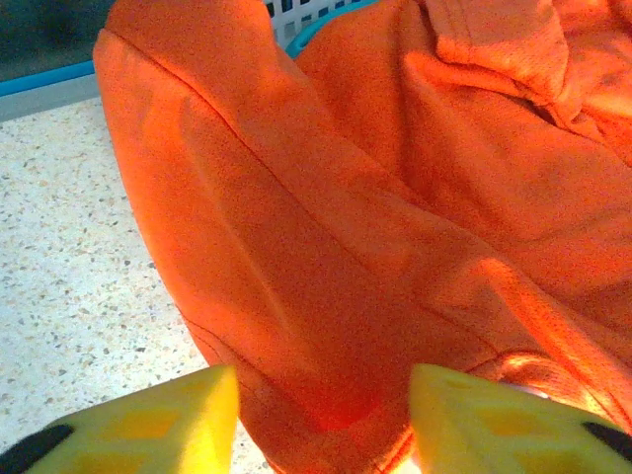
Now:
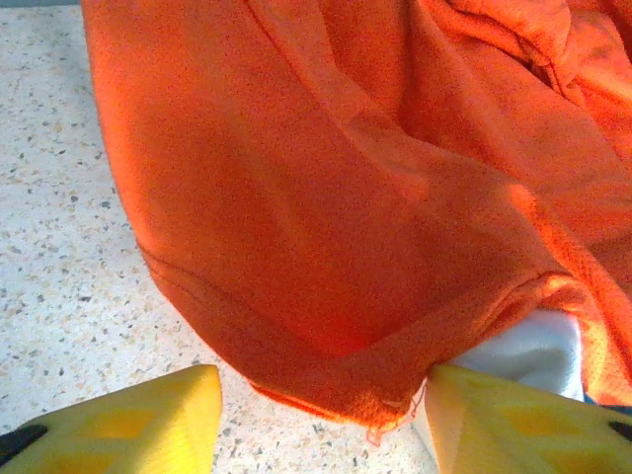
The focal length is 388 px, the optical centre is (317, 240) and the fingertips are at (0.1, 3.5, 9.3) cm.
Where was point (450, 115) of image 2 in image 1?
[445, 168]
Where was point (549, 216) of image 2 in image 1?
[526, 286]
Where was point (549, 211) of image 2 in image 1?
[525, 282]
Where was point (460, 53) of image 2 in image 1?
[452, 106]
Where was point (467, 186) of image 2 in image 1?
[442, 261]
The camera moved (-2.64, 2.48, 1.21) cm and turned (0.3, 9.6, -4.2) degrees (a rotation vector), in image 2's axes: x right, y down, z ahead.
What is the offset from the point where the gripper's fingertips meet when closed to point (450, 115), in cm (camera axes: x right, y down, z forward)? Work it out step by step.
In image 1: (445, 168)
Lens distortion: small
Corrected for the turn = (445, 168) rotated by (-0.3, -9.6, 4.2) degrees = (381, 180)
Shift in x = 381 - 450 = -69 px
Pixels from centre = 381 - 317 = 64 px
Depth = (focal length · move right - pixels from centre · move ahead) / shift = (388 · (-2.64) - 64 · 1.21) / (-69) = (-1024.32 - 77.44) / (-69) = -1101.76 / (-69) = 16.0 cm
Right of the camera = (x - centre x) · depth / focal length = (450 - 317) · 16.0 / 388 = 5.5 cm
Down from the camera = (y - centre y) · depth / focal length = (115 - 240) · 16.0 / 388 = -5.2 cm
Offset = (right, down, depth) - fingertips = (5.5, -5.2, 16.0) - (0.1, 3.5, 9.3) = (5.4, -8.7, 6.7) cm
Would closing now pinch that exact spot? no
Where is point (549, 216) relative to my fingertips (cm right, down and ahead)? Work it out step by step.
In image 1: (526, 286)
Lens distortion: small
Corrected for the turn = (526, 286) rotated by (-0.3, -9.6, 4.2) degrees = (445, 297)
Shift in x = 445 - 549 = -104 px
Pixels from centre = 445 - 317 = 128 px
Depth = (focal length · move right - pixels from centre · move ahead) / shift = (388 · (-2.64) - 128 · 1.21) / (-104) = (-1024.32 - 154.88) / (-104) = -1179.2 / (-104) = 11.3 cm
Right of the camera = (x - centre x) · depth / focal length = (549 - 317) · 11.3 / 388 = 6.8 cm
Down from the camera = (y - centre y) · depth / focal length = (216 - 240) · 11.3 / 388 = -0.7 cm
Offset = (right, down, depth) - fingertips = (6.8, -0.7, 11.3) - (0.1, 3.5, 9.3) = (6.7, -4.2, 2.0) cm
Would closing now pinch that exact spot? no
